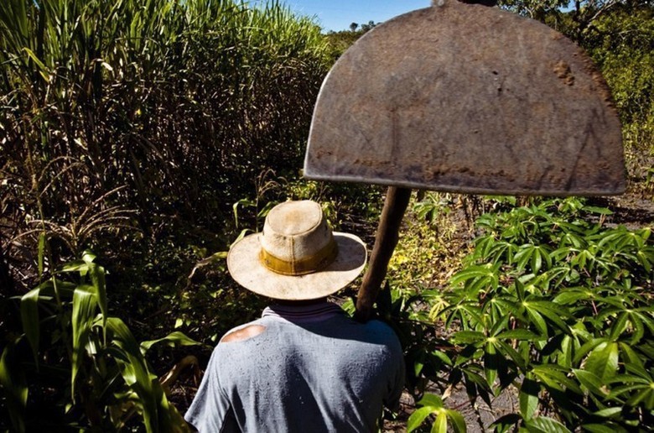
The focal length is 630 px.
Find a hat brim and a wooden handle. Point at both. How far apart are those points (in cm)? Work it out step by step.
Hat brim: at (298, 284), depth ≈ 143.8 cm
Wooden handle: at (381, 250), depth ≈ 129.0 cm
Gap across the image ≈ 19.8 cm
Depth gap = 143.8 - 129.0 = 14.8 cm
Straight-line distance = √(gap across the image² + depth gap²) = √(19.8² + 14.8²) = 24.7 cm
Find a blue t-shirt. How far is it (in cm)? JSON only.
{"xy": [302, 375], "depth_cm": 143.9}
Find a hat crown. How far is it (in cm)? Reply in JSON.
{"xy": [297, 238], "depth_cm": 142.1}
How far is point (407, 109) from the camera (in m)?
0.98
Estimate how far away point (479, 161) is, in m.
0.95
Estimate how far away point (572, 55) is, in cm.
95.8
